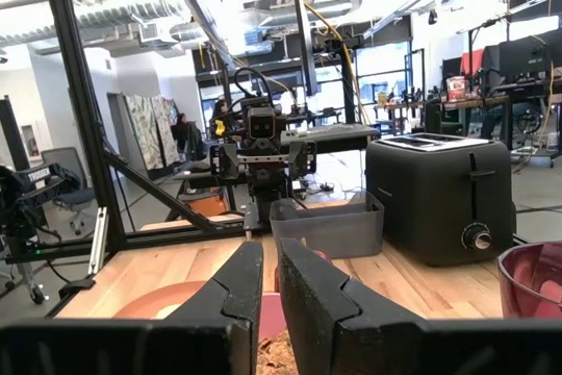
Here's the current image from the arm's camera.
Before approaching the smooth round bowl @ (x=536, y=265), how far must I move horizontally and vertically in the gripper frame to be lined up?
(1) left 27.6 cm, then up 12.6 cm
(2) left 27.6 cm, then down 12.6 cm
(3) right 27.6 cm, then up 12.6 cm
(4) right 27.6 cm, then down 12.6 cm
4

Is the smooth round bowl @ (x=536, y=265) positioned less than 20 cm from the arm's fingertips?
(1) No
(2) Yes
1

